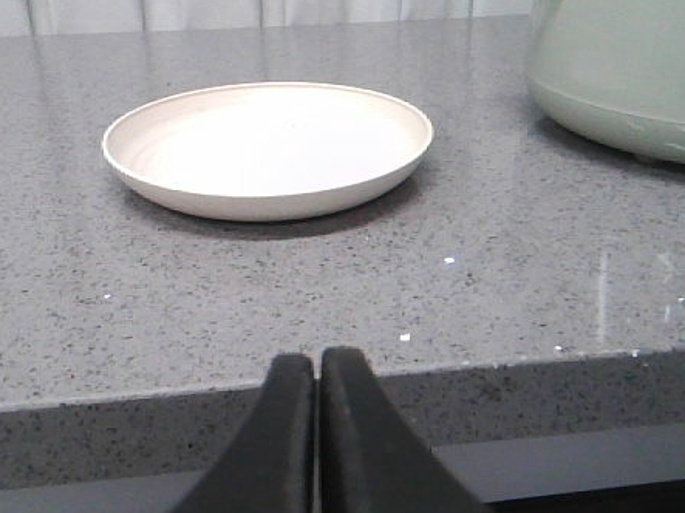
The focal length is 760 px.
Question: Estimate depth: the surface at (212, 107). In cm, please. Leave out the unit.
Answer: 52.1

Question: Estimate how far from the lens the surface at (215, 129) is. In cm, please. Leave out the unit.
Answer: 50.5

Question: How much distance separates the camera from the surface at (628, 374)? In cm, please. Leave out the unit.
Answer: 31.1

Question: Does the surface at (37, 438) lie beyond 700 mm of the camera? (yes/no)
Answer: No

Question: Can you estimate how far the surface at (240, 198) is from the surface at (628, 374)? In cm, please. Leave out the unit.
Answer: 18.9

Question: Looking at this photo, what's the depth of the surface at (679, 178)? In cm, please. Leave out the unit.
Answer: 45.1

